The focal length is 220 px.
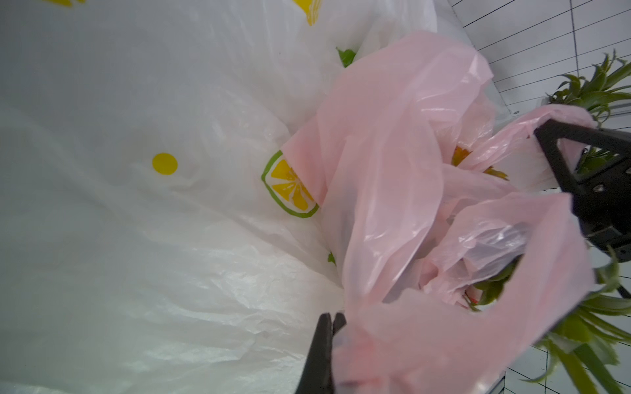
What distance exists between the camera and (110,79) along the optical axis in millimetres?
115

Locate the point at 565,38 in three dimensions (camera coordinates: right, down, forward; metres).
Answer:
(0.475, -0.295, 0.435)

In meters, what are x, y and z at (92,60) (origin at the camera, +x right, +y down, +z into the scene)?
(-0.116, -0.064, 0.111)

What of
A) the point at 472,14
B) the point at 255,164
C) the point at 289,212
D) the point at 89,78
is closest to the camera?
the point at 89,78

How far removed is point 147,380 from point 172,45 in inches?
7.32

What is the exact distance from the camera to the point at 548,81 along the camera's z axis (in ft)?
1.760

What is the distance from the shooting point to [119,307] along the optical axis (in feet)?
0.396

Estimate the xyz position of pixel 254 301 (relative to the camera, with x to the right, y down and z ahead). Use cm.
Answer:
(-5.3, 7.5, 16.9)

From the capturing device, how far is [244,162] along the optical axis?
0.525 ft

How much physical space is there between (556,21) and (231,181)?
63.3 centimetres

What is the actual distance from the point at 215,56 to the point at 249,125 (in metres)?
0.045

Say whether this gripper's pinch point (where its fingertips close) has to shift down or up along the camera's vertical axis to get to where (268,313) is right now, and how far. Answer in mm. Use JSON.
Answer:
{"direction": "down", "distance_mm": 37}

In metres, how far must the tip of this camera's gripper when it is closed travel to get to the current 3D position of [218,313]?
0.096

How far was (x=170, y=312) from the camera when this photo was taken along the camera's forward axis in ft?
0.444

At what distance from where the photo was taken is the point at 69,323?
109mm

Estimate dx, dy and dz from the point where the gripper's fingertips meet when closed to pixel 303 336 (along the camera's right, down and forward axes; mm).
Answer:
(-19, 67, 103)

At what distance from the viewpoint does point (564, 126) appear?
183mm

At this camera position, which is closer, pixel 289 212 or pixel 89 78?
pixel 89 78

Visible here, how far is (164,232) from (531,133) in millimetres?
296

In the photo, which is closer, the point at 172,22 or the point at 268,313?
the point at 172,22

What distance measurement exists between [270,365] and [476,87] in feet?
0.811

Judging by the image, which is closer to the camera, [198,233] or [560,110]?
[198,233]

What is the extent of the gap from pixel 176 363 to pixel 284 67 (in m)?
0.207

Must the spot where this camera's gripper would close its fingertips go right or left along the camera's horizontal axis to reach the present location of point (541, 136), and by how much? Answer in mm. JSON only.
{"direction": "right", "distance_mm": 191}

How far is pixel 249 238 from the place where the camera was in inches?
6.51

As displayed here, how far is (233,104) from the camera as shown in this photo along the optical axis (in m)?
0.154

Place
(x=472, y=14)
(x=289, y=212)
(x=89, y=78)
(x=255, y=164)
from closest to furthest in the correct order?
(x=89, y=78) → (x=255, y=164) → (x=289, y=212) → (x=472, y=14)
